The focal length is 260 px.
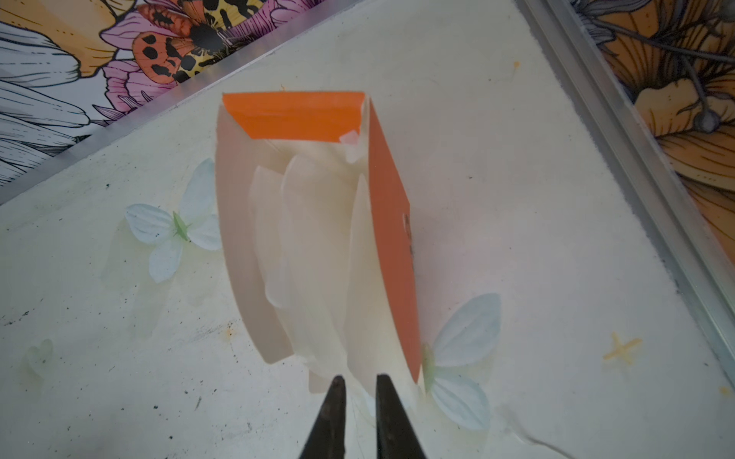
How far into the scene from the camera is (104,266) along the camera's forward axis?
9.88 inches

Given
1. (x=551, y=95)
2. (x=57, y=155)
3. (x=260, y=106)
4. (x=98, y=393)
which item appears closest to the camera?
(x=260, y=106)

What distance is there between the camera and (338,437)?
67 millimetres

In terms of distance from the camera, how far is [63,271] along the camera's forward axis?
0.853 feet

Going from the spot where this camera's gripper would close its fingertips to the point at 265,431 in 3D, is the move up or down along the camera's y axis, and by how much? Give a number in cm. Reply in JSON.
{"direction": "down", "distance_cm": 8.7}

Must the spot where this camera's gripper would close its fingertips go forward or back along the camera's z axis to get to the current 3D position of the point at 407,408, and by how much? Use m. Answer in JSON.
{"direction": "forward", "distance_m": 0.087}

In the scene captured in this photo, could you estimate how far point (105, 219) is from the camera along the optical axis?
0.258 m

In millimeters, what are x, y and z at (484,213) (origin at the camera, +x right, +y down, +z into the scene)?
(92, -20, 191)

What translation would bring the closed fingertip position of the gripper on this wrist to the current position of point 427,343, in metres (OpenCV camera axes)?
(0.050, 0.018, 0.093)

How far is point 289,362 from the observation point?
8.02 inches

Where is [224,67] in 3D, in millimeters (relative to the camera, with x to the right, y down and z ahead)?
(-137, -166, 261)

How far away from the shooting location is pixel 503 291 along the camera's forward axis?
182mm

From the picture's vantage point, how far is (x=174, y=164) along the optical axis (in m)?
0.250

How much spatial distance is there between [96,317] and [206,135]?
0.193 metres

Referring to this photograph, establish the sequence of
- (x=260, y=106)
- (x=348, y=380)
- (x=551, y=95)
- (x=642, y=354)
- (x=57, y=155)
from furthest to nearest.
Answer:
(x=57, y=155)
(x=551, y=95)
(x=642, y=354)
(x=348, y=380)
(x=260, y=106)

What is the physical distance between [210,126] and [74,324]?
0.222 metres

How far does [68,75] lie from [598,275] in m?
0.468

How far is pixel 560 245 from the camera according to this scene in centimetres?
17.9

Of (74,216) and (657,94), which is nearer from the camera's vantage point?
(657,94)

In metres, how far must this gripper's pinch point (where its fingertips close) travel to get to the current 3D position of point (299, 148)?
0.086

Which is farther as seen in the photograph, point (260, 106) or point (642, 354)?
point (642, 354)

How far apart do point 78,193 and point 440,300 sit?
37.3cm

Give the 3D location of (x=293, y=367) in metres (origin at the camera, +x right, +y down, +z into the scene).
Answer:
(-0.053, 0.092, 0.203)

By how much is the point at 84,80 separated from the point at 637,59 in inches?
19.43

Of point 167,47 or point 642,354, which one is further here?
point 167,47

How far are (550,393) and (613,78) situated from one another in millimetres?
259

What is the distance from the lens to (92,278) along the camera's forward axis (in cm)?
25.2
